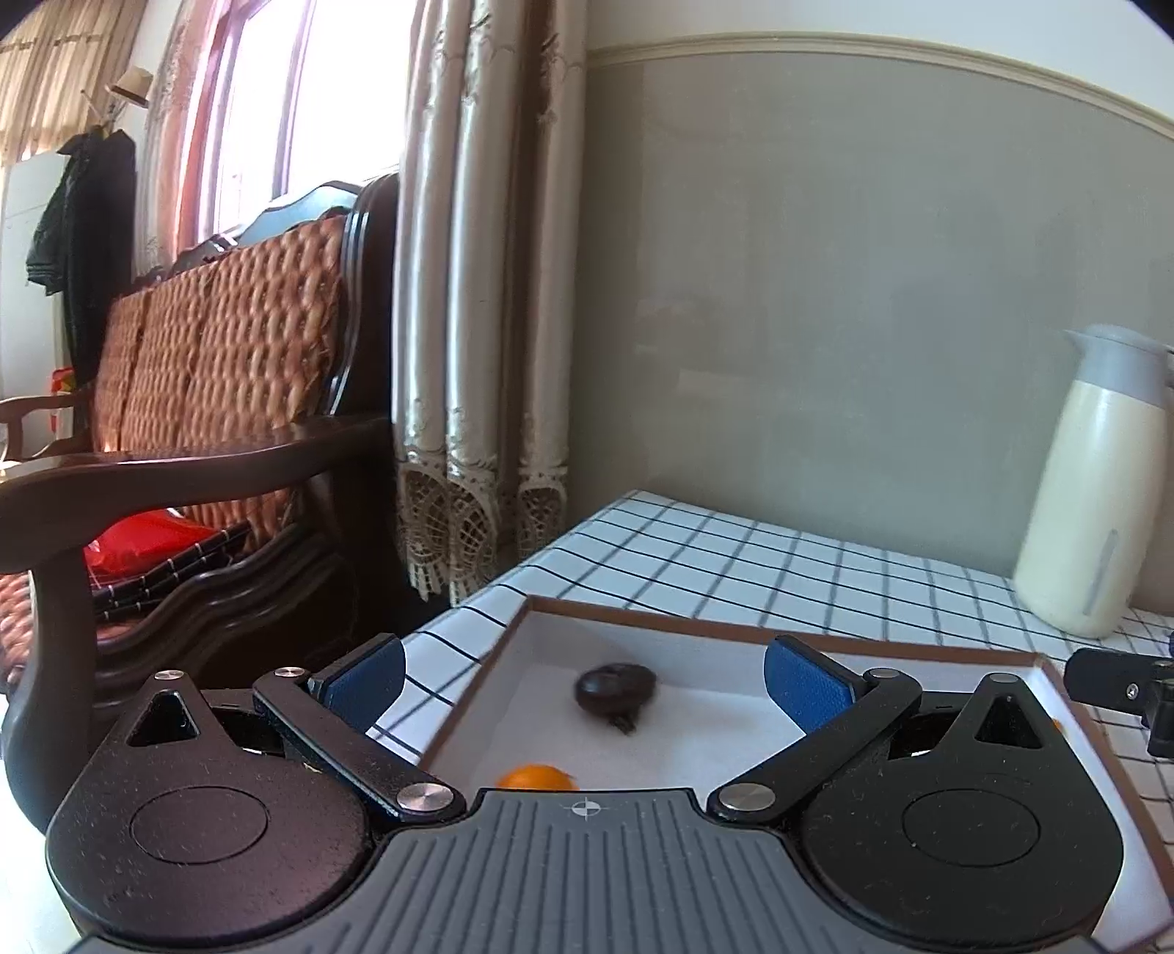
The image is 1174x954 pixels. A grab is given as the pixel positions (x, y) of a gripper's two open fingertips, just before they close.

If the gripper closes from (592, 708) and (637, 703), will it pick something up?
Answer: No

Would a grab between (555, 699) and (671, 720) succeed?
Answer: Yes

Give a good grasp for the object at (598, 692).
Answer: [[566, 709], [662, 702]]

